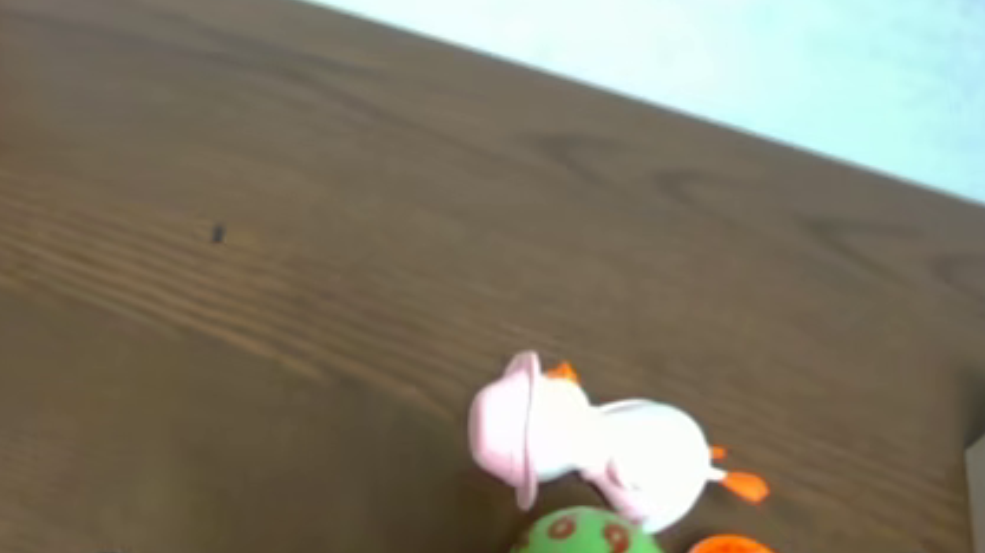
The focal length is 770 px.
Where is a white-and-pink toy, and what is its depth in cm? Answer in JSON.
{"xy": [629, 443], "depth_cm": 33.2}
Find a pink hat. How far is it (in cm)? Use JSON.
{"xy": [504, 400], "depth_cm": 33.1}
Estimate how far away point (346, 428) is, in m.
0.357
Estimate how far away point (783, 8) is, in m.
0.544
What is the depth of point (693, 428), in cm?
34.0
